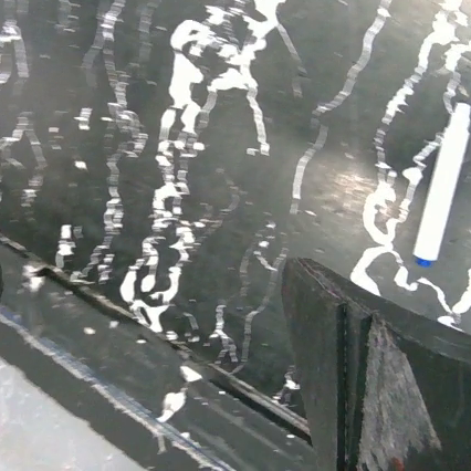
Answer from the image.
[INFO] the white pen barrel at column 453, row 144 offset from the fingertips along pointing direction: 3.4 in
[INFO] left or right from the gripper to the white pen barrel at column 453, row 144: right
